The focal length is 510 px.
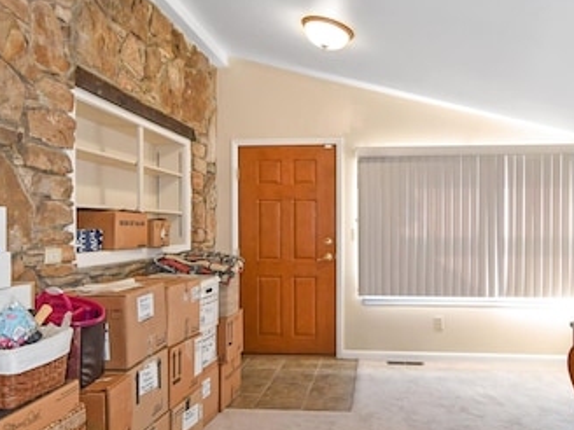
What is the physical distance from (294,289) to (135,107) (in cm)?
239

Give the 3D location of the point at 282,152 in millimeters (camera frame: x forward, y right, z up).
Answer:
(4966, -35, 594)

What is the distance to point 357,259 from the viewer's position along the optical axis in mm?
4837

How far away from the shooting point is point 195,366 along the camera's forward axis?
9.96ft

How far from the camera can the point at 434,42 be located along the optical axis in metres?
3.38

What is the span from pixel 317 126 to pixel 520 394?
2905 millimetres

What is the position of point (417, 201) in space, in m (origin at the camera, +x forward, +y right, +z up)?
(4.72, 1.22, 0.12)

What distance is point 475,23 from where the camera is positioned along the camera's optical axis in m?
2.93

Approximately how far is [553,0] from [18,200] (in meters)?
2.65

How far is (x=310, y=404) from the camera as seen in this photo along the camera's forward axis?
11.7 feet

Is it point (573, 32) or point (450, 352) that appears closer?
point (573, 32)

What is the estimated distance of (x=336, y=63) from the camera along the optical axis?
441cm

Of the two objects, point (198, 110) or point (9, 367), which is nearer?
point (9, 367)

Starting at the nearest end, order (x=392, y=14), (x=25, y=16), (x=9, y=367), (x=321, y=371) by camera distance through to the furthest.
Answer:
(x=9, y=367)
(x=25, y=16)
(x=392, y=14)
(x=321, y=371)

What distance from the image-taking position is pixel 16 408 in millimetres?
1432

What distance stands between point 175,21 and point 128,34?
2.52ft

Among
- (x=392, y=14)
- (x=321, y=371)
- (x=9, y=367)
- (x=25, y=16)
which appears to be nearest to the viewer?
(x=9, y=367)

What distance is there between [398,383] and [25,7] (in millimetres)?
3511

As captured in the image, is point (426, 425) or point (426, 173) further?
point (426, 173)

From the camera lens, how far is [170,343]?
271cm

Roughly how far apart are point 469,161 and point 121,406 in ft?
12.1

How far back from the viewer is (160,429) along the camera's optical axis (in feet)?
8.22

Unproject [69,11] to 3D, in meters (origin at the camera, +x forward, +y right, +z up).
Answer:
(2.67, -1.10, 1.03)
